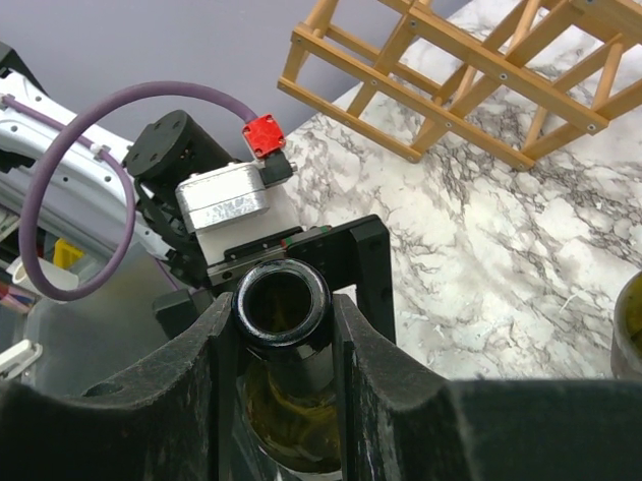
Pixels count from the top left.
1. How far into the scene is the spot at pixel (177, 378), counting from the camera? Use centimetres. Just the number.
7.6
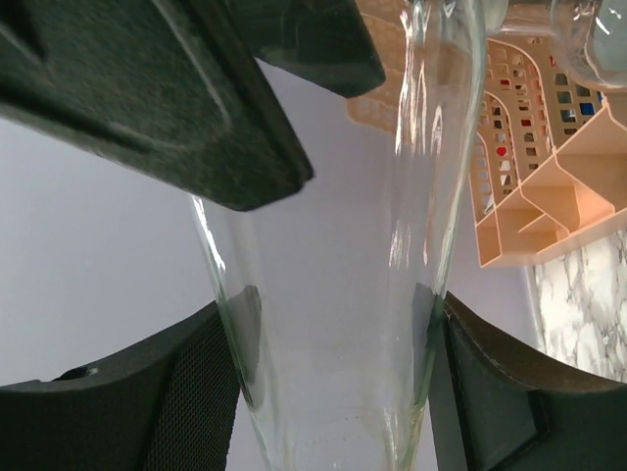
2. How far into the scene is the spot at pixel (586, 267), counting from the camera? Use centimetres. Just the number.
47.3
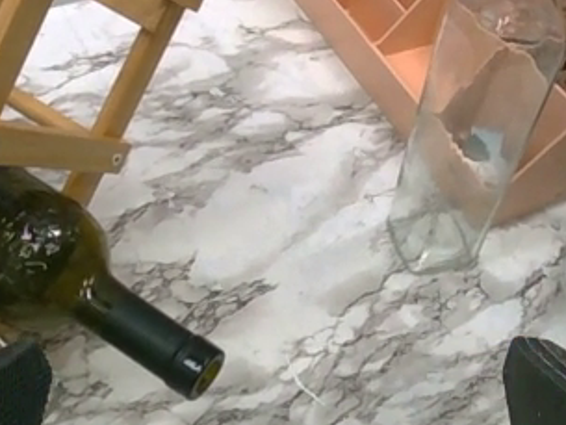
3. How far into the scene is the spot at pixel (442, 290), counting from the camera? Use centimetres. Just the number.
53.0
